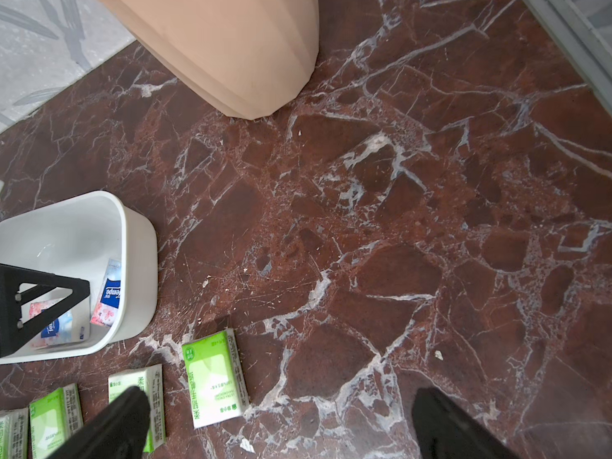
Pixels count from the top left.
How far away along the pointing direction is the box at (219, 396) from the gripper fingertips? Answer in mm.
111 mm more.
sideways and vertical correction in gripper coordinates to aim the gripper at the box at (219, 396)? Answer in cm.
You'd move 5.9 cm left and 15.6 cm down.
